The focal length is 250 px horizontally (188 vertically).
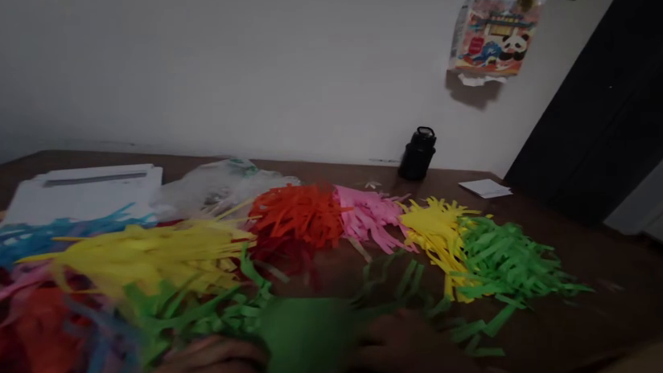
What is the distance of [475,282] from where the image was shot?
0.376m

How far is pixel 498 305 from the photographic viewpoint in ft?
1.154

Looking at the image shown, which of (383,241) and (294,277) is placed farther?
(383,241)

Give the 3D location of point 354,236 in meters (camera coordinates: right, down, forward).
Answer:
(0.044, 0.119, 0.474)

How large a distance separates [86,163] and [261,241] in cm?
253.8

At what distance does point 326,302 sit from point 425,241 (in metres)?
0.217

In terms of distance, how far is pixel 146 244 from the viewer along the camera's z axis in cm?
34.5

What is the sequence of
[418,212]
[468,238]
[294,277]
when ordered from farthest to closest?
[418,212] > [468,238] > [294,277]

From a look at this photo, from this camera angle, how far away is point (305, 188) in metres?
0.532

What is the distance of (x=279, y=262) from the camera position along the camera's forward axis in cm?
41.7

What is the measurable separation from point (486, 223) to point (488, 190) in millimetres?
336

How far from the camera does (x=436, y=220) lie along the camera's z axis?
1.690 feet

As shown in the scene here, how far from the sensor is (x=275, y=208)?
473 millimetres

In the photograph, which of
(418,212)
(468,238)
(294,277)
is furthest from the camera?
(418,212)

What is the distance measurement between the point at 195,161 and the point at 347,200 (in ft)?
2.444

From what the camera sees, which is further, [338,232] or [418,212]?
[418,212]

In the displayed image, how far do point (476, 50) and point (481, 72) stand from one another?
0.235ft

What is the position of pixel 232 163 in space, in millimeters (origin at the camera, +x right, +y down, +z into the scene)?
(-191, -64, 560)

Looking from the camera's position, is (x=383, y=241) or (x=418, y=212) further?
(x=418, y=212)

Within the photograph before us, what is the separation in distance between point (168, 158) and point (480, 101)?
118.8 centimetres

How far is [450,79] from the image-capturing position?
0.634 m

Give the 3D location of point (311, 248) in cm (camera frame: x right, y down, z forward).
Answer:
(-2.8, 13.1, 44.2)

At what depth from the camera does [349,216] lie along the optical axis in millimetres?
495
